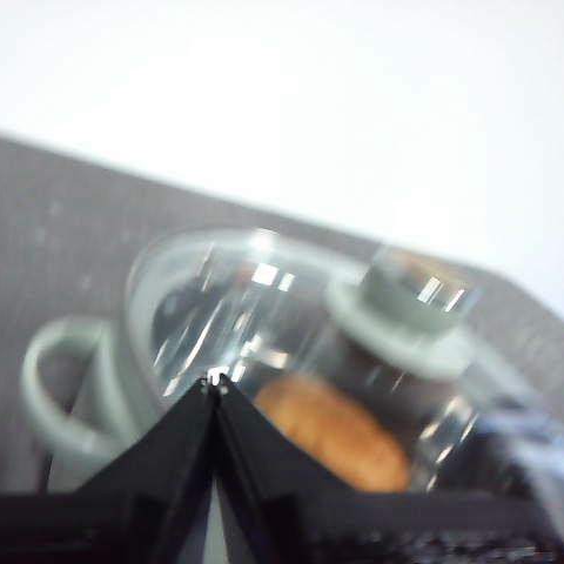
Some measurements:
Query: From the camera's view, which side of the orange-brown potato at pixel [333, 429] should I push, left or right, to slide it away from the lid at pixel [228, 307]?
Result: left
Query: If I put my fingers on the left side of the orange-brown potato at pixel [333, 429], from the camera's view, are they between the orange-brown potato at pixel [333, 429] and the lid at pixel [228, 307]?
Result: yes
